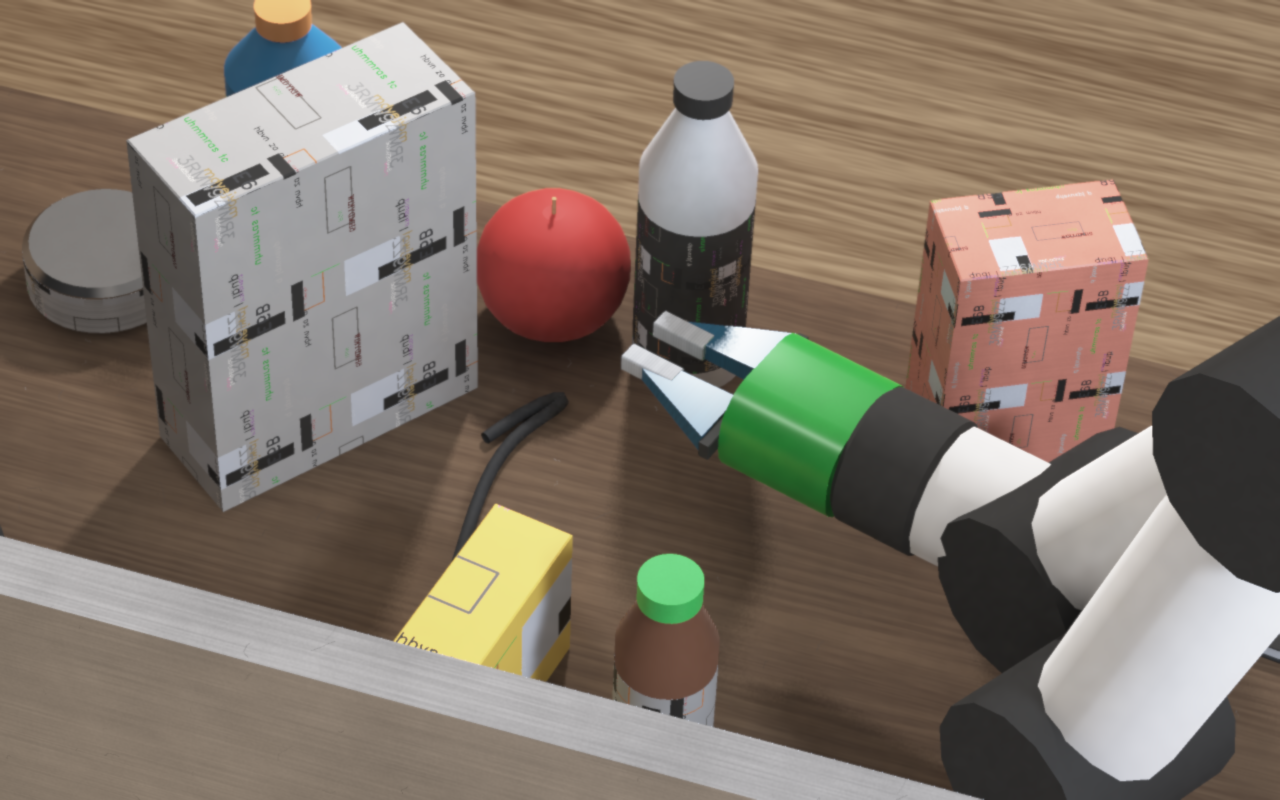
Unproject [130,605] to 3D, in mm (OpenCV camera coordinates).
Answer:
(-146, 59, 917)

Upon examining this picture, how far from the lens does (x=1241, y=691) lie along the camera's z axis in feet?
5.19

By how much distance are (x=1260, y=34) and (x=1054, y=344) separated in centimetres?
170.0

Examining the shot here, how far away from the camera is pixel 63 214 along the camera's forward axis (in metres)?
1.74

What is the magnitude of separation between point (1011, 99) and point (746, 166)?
153.7cm

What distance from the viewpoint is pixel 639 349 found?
5.147 ft

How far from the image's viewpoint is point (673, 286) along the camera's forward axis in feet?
5.43

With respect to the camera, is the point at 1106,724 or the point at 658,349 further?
the point at 658,349

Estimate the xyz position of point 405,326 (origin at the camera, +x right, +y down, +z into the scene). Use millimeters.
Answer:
(-120, -38, 1637)

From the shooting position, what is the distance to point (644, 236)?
1648 millimetres

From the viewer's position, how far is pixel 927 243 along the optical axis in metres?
1.59

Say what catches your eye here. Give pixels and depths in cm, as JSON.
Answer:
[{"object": "can", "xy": [86, 263], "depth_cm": 171.4}, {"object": "bottle", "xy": [695, 218], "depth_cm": 161.7}]

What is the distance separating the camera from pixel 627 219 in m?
2.98

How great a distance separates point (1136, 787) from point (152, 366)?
0.56 meters

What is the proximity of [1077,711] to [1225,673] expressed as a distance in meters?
0.08

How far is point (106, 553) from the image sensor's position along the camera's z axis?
1621 mm

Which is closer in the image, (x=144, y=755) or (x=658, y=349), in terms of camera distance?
(x=144, y=755)
